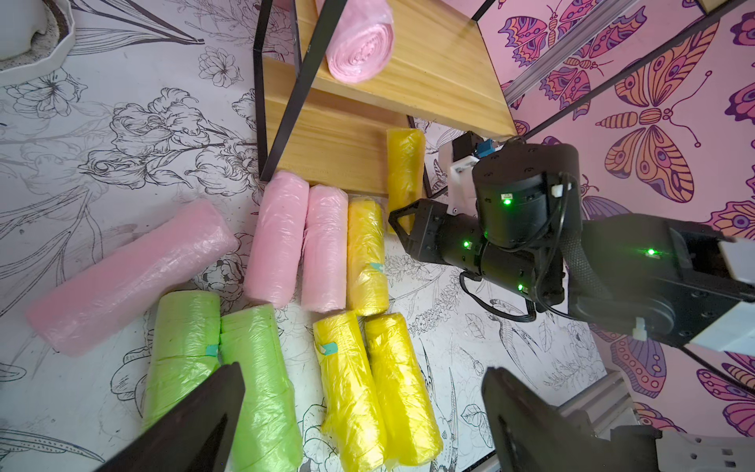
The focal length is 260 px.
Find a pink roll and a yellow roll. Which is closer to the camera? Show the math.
Pink roll: at (90, 307), depth ≈ 19.6 cm
Yellow roll: at (355, 426), depth ≈ 25.7 cm
Comparison: 19.6 < 25.7
Answer: pink roll
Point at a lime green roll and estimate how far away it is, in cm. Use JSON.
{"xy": [187, 323], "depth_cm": 21.7}
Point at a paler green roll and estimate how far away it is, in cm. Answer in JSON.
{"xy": [268, 436], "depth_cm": 21.8}
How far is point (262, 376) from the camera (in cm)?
23.0
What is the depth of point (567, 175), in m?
0.175
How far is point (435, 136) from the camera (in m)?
0.572
